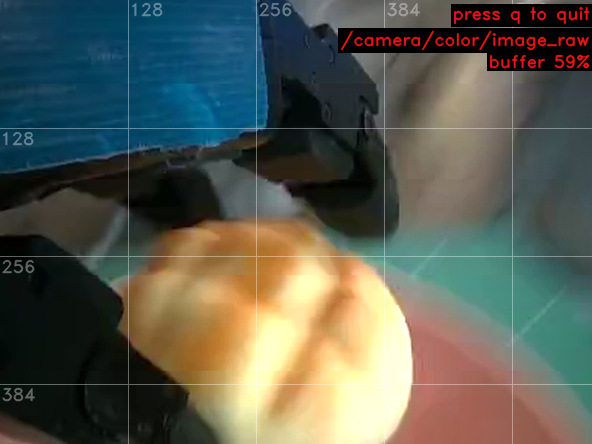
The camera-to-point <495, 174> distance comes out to 73.1 inches.
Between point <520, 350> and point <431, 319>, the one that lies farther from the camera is point <520, 350>.
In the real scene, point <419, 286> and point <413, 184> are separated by 55.0 inches, point to point.
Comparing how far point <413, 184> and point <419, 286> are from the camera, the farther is point <413, 184>.
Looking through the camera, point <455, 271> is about 16.5 inches away.
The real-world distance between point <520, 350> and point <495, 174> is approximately 62.8 inches.
